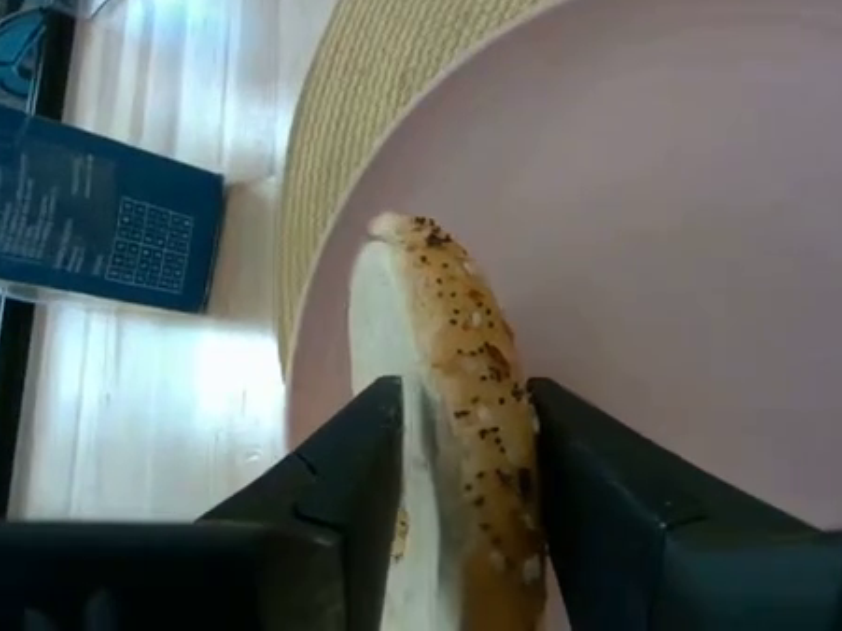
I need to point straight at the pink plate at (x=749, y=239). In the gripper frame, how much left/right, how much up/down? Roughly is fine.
Move the gripper 6 cm right and 2 cm up.
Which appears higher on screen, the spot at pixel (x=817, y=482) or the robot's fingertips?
The robot's fingertips are higher in the frame.
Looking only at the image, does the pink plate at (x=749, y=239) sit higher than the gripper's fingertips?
Yes.
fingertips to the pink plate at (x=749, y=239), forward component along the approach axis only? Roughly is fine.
That'd be 4 cm.
